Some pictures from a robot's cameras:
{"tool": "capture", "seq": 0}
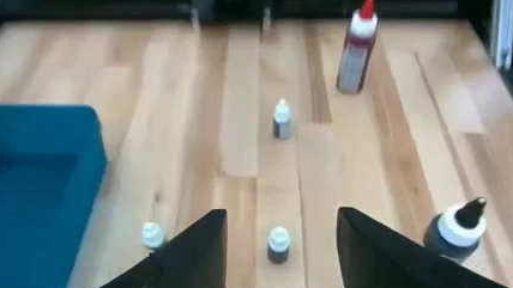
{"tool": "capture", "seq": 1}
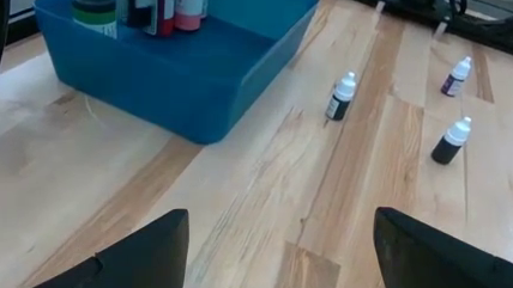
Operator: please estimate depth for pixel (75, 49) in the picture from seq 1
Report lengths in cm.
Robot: Roughly 31.3 centimeters.
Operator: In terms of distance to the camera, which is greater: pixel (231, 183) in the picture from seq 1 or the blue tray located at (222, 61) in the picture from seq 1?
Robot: The blue tray located at (222, 61) in the picture from seq 1 is the farther one.
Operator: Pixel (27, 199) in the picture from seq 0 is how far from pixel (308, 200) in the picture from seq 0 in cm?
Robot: Straight line: 29.0 centimeters.
